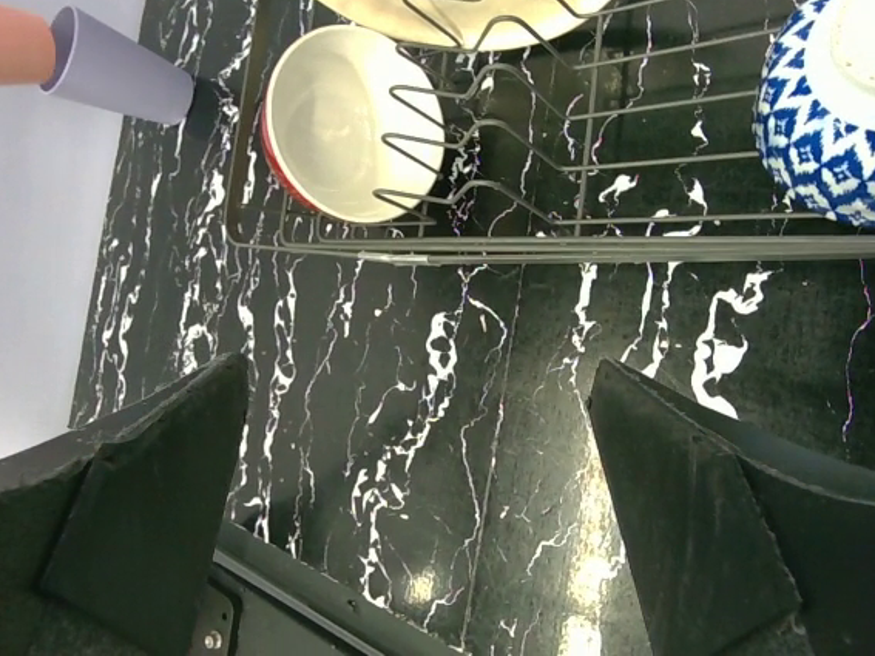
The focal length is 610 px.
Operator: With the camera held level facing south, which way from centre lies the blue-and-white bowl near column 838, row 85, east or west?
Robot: West.
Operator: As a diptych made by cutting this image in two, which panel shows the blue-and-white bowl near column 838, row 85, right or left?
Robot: Right.
